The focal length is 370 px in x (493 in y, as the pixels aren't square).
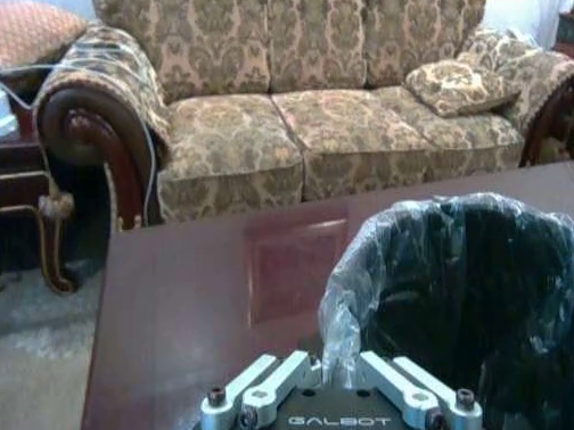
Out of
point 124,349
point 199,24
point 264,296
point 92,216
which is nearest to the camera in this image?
point 124,349

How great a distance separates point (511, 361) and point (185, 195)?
1176mm

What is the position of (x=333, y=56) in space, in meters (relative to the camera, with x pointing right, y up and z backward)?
(0.239, 0.614, -1.900)

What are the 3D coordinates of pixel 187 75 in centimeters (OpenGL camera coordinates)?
(-45.2, 47.8, -172.4)

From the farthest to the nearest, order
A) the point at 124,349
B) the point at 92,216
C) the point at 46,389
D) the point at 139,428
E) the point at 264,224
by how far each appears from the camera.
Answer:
the point at 92,216
the point at 46,389
the point at 264,224
the point at 124,349
the point at 139,428

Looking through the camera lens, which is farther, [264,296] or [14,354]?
[14,354]

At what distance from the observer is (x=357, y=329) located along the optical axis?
0.176 metres

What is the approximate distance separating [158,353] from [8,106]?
1.006m

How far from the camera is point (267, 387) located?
13.0cm

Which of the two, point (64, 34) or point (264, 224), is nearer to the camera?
point (264, 224)

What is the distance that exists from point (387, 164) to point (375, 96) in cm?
56.7

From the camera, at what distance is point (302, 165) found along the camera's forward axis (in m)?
1.400

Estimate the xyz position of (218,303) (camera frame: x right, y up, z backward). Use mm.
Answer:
(-138, -133, -751)

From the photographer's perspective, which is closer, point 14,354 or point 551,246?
point 551,246

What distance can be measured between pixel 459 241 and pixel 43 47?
5.441 ft

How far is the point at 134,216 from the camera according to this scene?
1321 mm

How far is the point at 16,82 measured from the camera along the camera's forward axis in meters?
1.333

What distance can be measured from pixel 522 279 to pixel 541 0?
3.039 m

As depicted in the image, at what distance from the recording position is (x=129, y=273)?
805 mm

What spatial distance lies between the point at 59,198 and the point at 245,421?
1.365 metres

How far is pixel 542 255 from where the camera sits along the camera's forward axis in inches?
9.33

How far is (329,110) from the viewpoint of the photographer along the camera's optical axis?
5.379 ft

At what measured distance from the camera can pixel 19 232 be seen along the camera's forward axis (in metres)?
1.422
